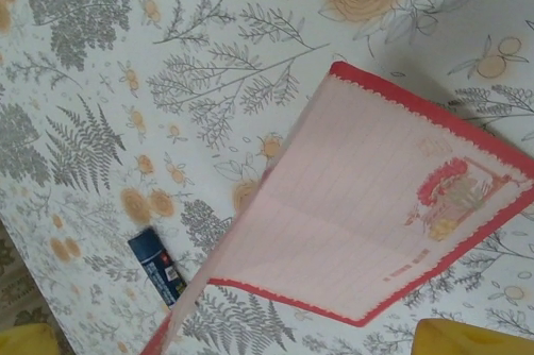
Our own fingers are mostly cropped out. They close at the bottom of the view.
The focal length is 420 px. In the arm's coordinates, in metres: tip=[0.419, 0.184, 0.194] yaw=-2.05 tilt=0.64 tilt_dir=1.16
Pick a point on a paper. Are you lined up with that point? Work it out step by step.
Paper: at (384, 187)
Going straight down, the gripper lands at: (424, 127)
Gap right in the picture ≈ -0.014 m
Gap up in the picture ≈ -0.039 m
Picture right, in the arm's axes = (cos(yaw), sin(yaw)) = (cos(-2.05), sin(-2.05)) = (-0.461, -0.887)
Picture up, in the arm's axes = (-sin(yaw), cos(yaw)) = (0.887, -0.461)
Move = gap right × picture right + gap up × picture up = -0.014 × (-0.461, -0.887) + (-0.039) × (0.887, -0.461) = (-0.028, 0.030) m
Goal = tip + move = (0.419, 0.184) + (-0.028, 0.030) = (0.391, 0.214) m
Distance to move = √((-0.028)² + 0.030²) = 0.041 m
Lined up (within 0.02 m)? 0.041 ≥ 0.02, so no
